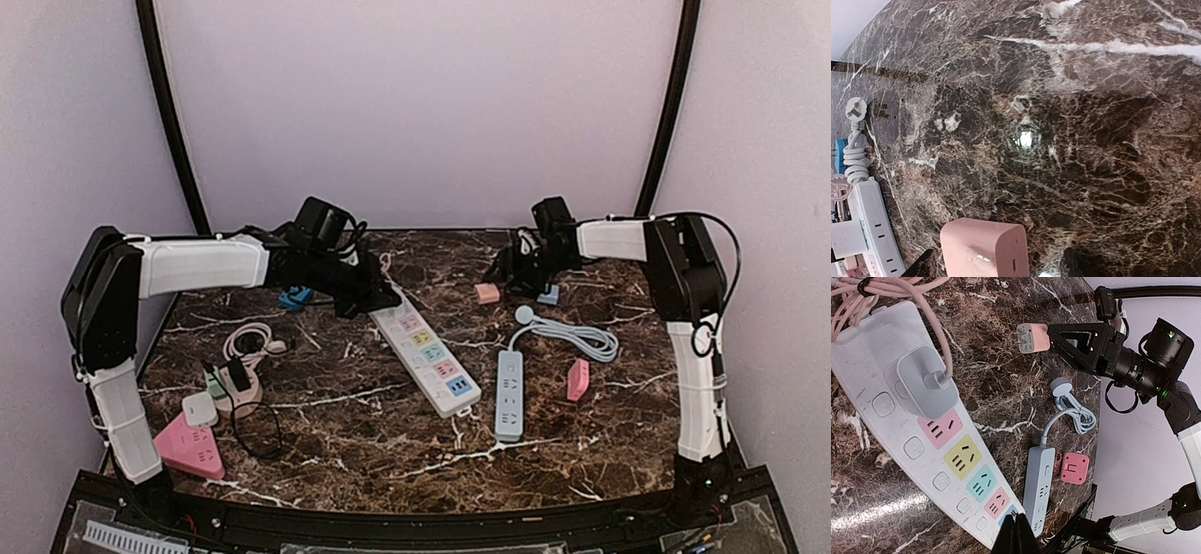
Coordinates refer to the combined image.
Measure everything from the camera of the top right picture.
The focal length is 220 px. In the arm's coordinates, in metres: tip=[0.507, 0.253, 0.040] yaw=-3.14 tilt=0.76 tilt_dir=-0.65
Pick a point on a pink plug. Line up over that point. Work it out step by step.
Pink plug: at (986, 257)
Spot straight below the gripper: (999, 260)
Offset right in the image: about -0.004 m
Offset up in the image: about 0.002 m
Image right, in the arm's axes = (cos(yaw), sin(yaw)) = (cos(-3.14), sin(-3.14)) = (-1.000, -0.002)
Image up, in the arm's axes = (-sin(yaw), cos(yaw)) = (0.002, -1.000)
Move = offset right * image right + offset up * image up = -0.004 * (-1.000, -0.002) + 0.002 * (0.002, -1.000) = (0.004, -0.002) m
New position = tip + move = (0.507, 0.253) + (0.004, -0.002) = (0.511, 0.251) m
Distance to move = sqrt(0.004^2 + (-0.002)^2) = 0.004 m
Lined up to begin with (within 0.02 m)? 0.004 < 0.02, so yes
